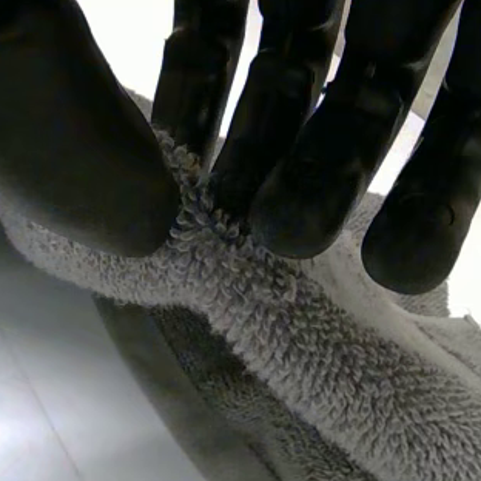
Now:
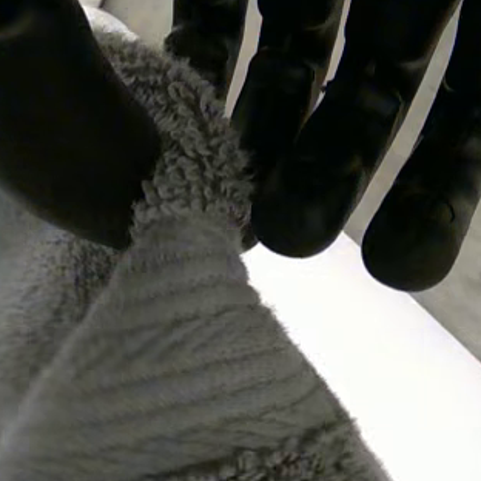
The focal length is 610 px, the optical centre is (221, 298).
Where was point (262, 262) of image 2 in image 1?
hidden
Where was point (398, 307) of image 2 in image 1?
out of view
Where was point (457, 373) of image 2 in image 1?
out of view
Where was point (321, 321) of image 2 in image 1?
out of view
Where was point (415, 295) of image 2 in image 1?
out of view
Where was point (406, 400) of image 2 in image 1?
out of view
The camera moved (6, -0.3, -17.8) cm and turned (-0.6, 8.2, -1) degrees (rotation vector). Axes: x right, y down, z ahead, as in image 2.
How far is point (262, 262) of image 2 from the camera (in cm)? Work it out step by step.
Same point in image 1: hidden, so can't triangulate
Depth by eye: about 64.8 cm
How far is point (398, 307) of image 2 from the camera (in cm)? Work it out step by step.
Same point in image 1: out of view, so can't triangulate
Depth by eye: about 71.7 cm
